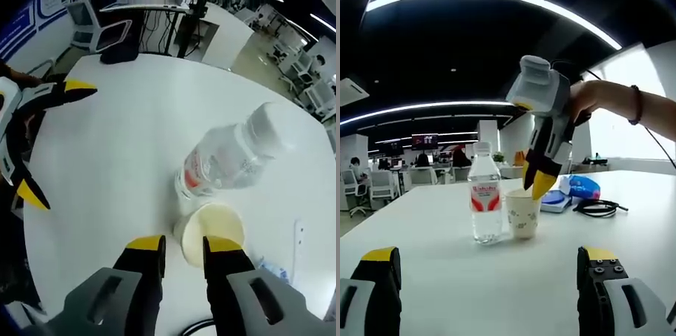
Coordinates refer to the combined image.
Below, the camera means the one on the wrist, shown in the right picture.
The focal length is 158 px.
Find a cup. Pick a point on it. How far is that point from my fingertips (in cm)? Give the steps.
Where the fingertips would meet: at (489, 238), depth ≈ 12.4 cm
Cup: at (522, 213), depth ≈ 26.4 cm
Forward = object depth - fingertip depth = 26.4 - 12.4 = 14.0 cm
Right of the fingertips ≈ 5.5 cm
Down from the fingertips ≈ 1.2 cm
Total distance = √(forward² + right² + down²) = √(14.0² + 5.5² + 1.2²) = 15.1 cm
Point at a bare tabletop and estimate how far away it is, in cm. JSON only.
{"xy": [480, 285], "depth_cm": 16.1}
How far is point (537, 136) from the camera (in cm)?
25.2
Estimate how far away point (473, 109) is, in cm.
497.4
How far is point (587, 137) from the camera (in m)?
2.619
